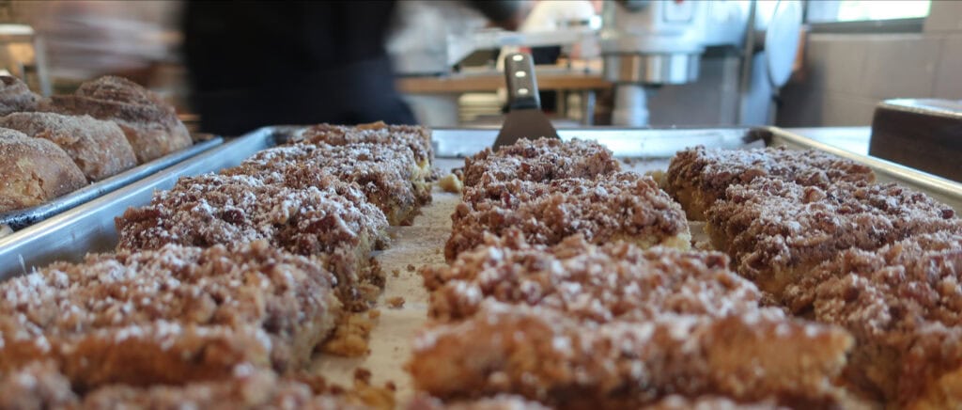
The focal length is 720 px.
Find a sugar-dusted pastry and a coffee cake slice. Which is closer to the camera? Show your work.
Sugar-dusted pastry: pixel (271, 220), depth ≈ 27.3 cm
Coffee cake slice: pixel (590, 280), depth ≈ 21.2 cm
Depths: 21.2 < 27.3
Closer: coffee cake slice
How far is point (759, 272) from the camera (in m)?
0.27
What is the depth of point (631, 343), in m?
0.19
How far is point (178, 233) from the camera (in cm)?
26.4
